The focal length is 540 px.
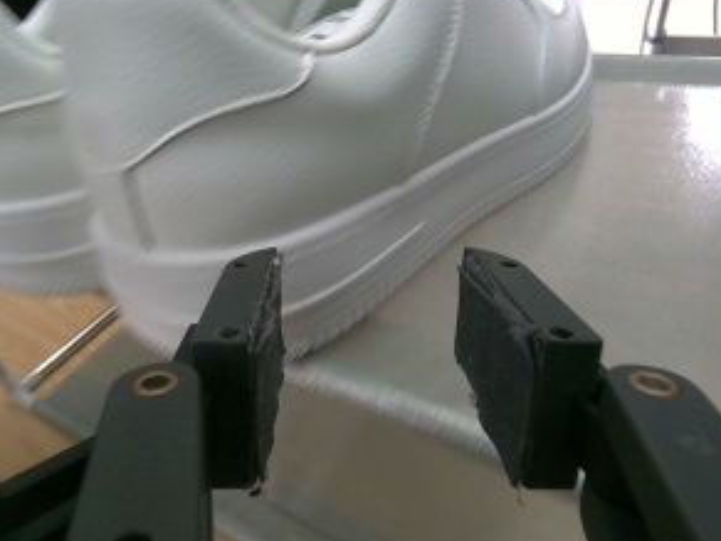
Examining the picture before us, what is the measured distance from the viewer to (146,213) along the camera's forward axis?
0.434 feet

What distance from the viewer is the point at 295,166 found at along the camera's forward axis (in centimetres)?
13.5

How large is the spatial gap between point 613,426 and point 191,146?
0.104 m

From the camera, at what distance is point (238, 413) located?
0.075 m

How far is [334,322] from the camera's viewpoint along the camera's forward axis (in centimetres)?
16.0

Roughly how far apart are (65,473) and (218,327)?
0.026 m

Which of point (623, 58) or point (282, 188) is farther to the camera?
point (623, 58)

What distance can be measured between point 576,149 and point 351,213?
0.451 feet

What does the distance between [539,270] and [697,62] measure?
175mm

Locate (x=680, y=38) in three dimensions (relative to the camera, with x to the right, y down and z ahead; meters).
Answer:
(0.874, -0.638, 1.513)

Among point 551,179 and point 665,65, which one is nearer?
point 551,179

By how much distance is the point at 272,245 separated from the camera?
5.48 inches

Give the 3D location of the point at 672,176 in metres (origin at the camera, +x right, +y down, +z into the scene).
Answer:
(0.123, -0.037, 0.219)

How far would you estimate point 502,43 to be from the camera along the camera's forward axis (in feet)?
0.579

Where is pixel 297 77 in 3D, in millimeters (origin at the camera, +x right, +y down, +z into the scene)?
(-15, -47, 128)

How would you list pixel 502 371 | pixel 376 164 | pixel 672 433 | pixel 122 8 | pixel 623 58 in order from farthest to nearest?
1. pixel 623 58
2. pixel 376 164
3. pixel 122 8
4. pixel 502 371
5. pixel 672 433

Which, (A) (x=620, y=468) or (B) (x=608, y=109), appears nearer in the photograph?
(A) (x=620, y=468)

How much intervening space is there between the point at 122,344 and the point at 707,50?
1.615 metres

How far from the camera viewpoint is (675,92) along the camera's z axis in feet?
0.888

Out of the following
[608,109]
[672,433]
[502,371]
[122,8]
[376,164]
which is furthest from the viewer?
[608,109]

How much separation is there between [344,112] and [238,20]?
0.034m

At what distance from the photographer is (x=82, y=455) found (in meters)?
0.064

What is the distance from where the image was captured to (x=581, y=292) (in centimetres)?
18.0
